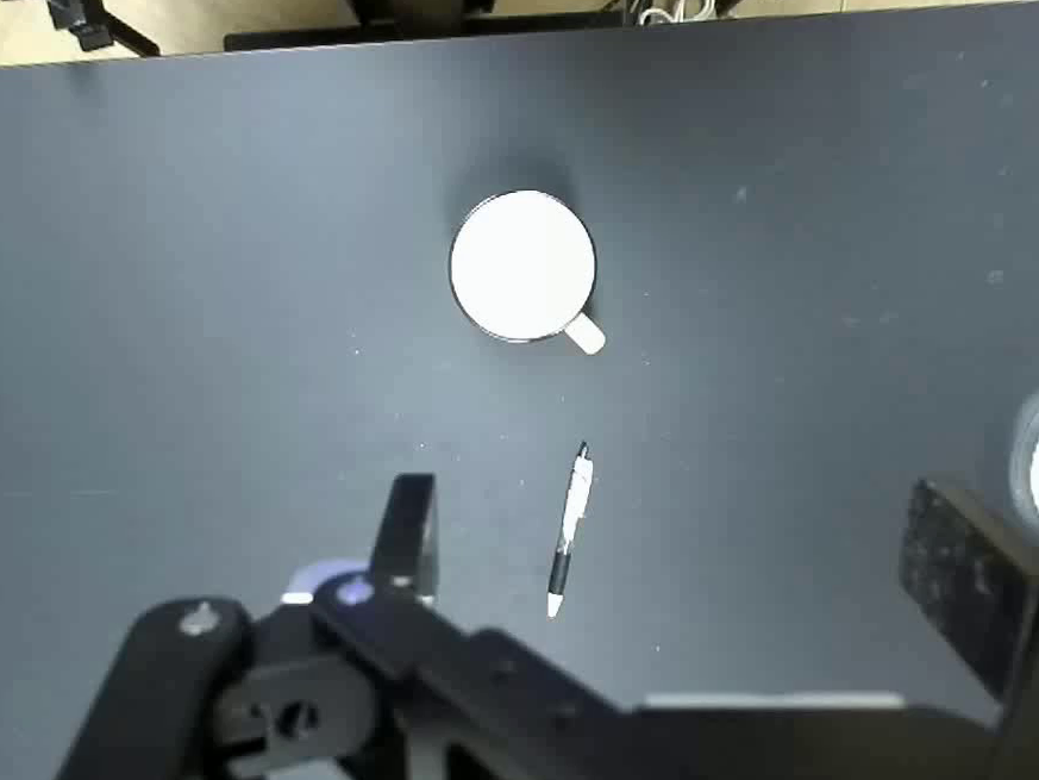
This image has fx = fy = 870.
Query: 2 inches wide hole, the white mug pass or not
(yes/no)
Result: No
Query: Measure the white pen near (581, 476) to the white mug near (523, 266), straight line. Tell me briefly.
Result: About 7.0 inches.
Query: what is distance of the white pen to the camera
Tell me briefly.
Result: Approximately 26.5 inches.
